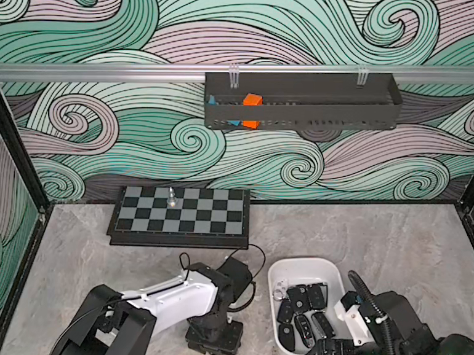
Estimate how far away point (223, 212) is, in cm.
116.3
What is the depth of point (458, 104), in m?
1.045
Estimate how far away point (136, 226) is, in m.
1.134
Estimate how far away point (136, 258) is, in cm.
111.6
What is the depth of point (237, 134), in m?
1.112
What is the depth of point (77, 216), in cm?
120.9
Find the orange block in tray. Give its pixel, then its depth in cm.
(250, 99), 88.0 cm
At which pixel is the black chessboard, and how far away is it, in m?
(143, 216), 1.168 m
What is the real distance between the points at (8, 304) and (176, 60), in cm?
70.3
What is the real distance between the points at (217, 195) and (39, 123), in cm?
47.5
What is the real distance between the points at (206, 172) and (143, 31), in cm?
39.0
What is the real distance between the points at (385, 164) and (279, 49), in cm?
44.0
